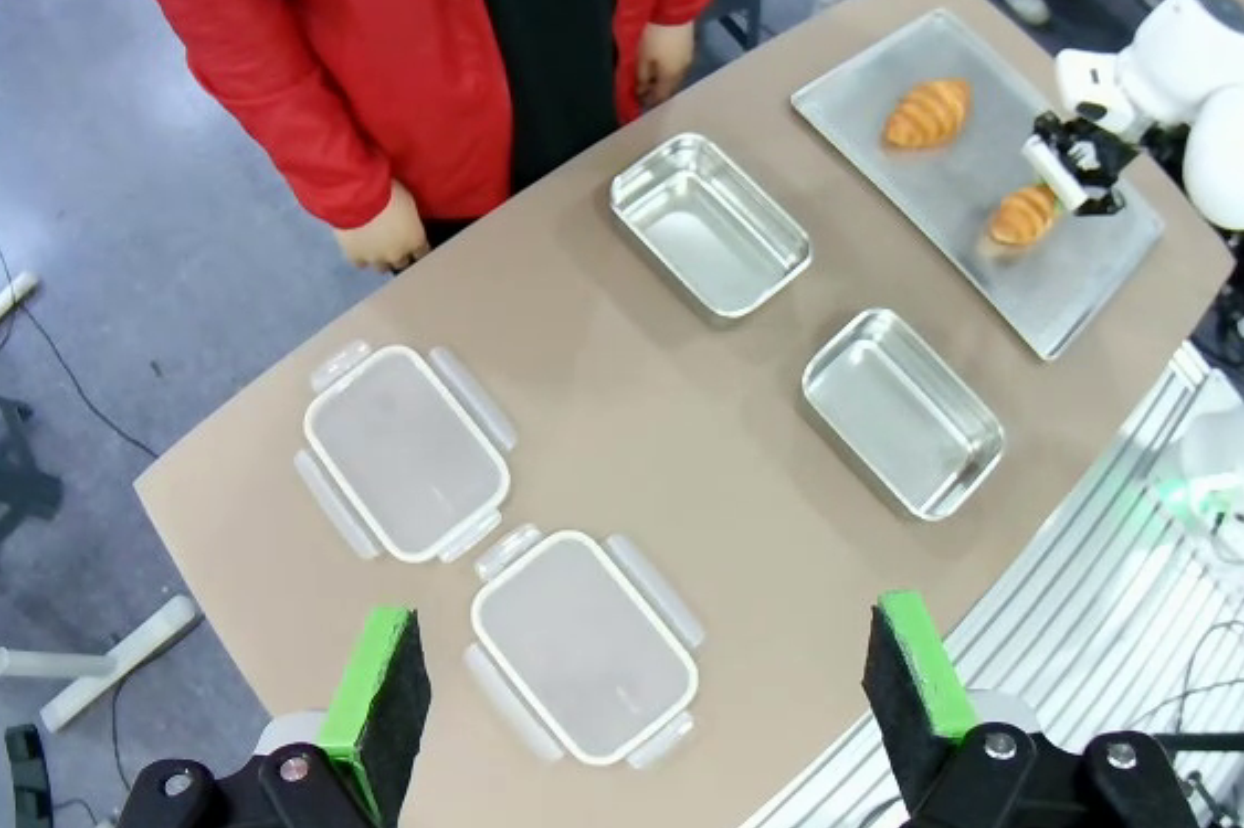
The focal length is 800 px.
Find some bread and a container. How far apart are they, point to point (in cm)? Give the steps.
Bread: at (929, 115), depth ≈ 82.5 cm
Container: at (703, 221), depth ≈ 79.8 cm
Difference across the image ≈ 29.4 cm
Depth difference = 82.5 - 79.8 = 2.7 cm
Distance = sqrt(difference across the image^2 + depth difference^2) = sqrt(29.4^2 + 2.7^2) = 29.5 cm
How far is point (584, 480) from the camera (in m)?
0.708
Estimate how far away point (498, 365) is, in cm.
73.4
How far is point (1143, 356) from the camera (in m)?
0.800
